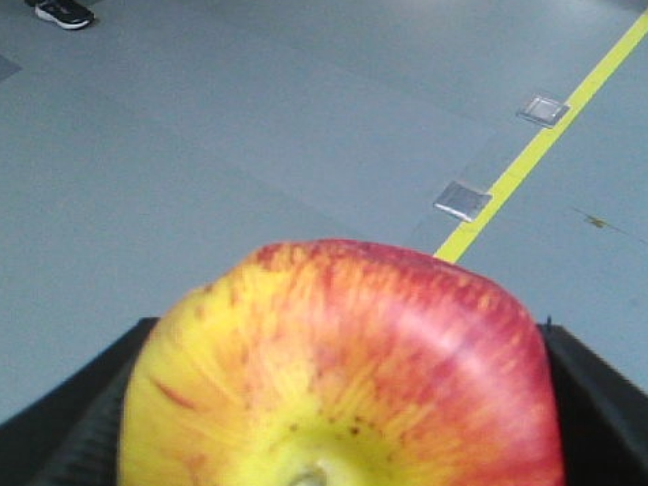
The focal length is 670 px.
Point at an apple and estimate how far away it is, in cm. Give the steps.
Location: (349, 394)
Edge pixels: (125, 394), (553, 394)
Size in the image = 553 - 125 = 428 px
Physical size ~ 6.0 cm
Distance from the camera = focal length * physical size / size in the image = 670 * 6.0 / 428 = 9.4 cm
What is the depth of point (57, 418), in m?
0.086
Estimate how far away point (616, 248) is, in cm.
159.6
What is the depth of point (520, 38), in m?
2.229
